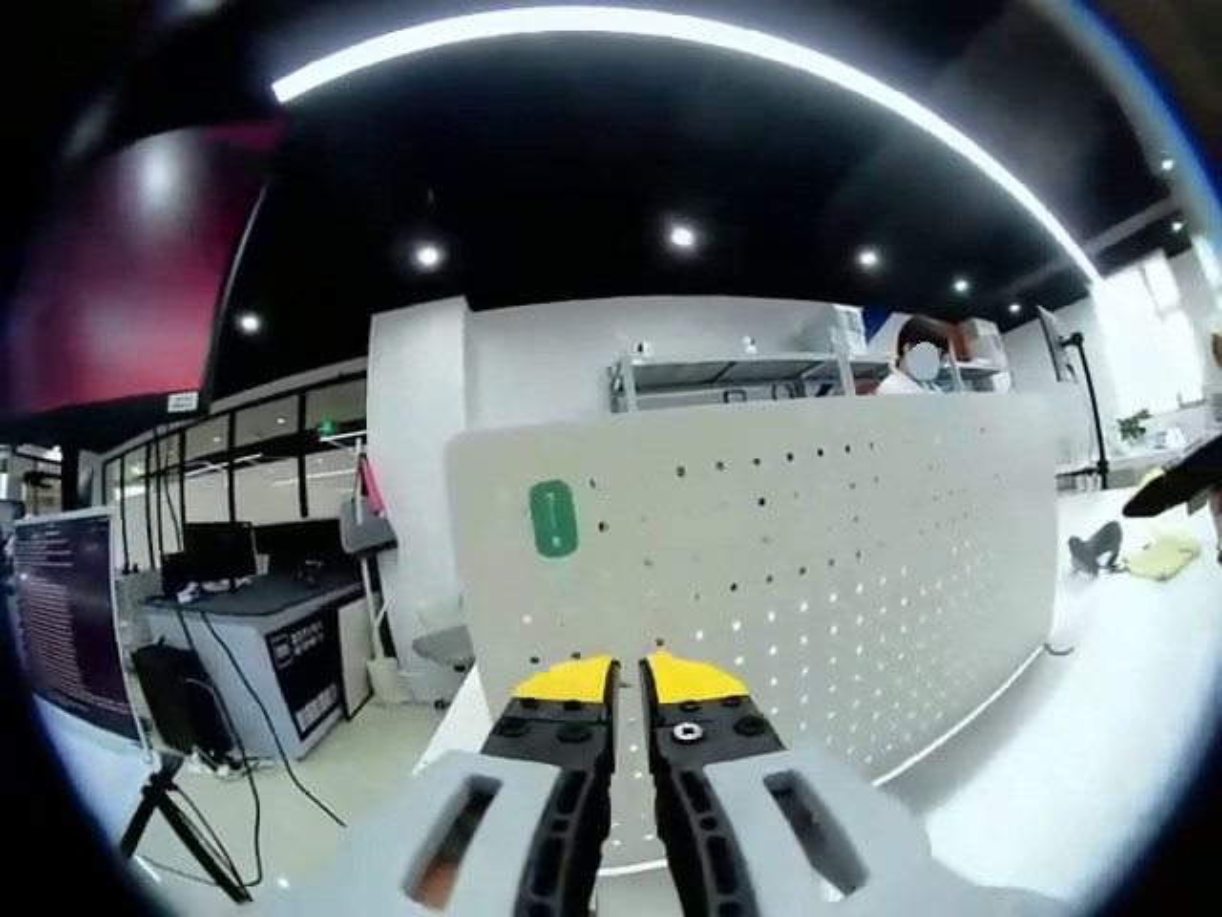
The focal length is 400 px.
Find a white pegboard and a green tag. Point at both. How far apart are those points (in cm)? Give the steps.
White pegboard: at (850, 553), depth ≈ 25.3 cm
Green tag: at (554, 514), depth ≈ 23.1 cm
Difference in the image plane ≈ 20.6 cm
Depth difference = 25.3 - 23.1 = 2.2 cm
Total distance = √(difference in the image plane² + depth difference²) = √(20.6² + 2.2²) = 20.7 cm
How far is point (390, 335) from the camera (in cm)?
232.8
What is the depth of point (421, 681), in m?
1.901
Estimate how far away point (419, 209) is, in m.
1.981
